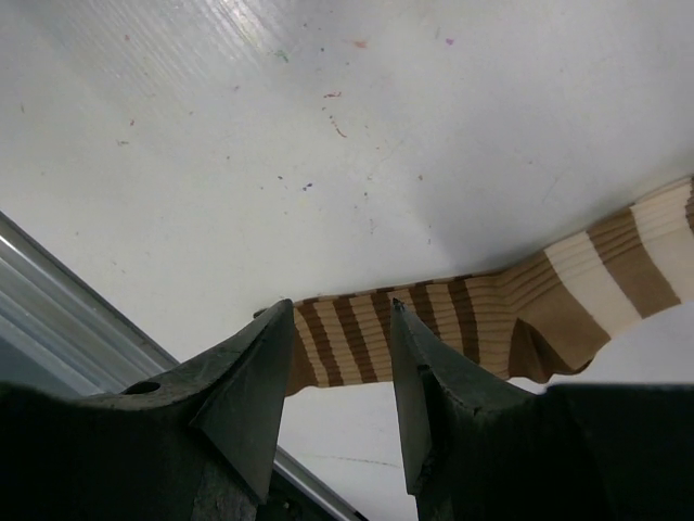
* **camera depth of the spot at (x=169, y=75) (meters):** 0.219
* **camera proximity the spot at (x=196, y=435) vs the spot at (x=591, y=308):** spot at (x=196, y=435)
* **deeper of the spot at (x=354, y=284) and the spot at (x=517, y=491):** spot at (x=354, y=284)
